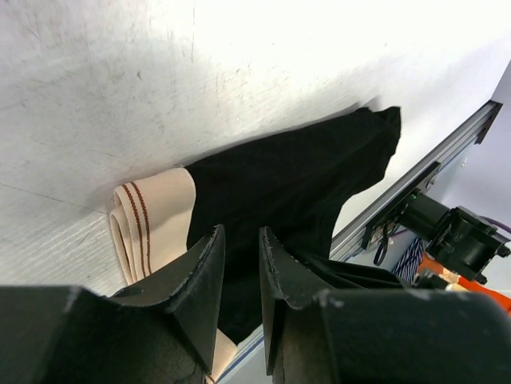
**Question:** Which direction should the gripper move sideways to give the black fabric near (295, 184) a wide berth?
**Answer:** Left

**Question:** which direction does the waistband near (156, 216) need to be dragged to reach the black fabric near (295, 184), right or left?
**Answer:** Right

